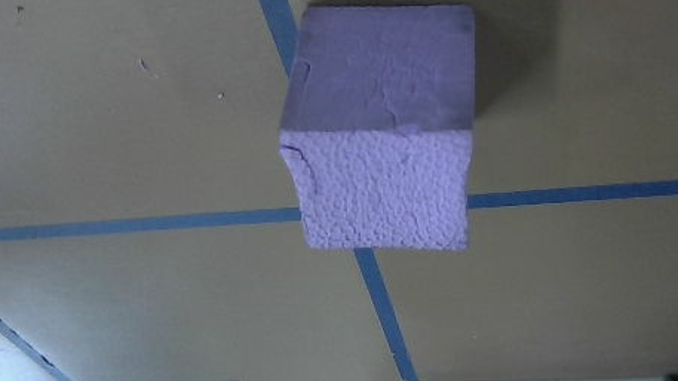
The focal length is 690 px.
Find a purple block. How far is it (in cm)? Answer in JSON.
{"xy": [382, 89], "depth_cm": 20.5}
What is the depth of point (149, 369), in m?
0.459
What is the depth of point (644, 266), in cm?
34.1
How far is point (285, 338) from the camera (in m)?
0.417
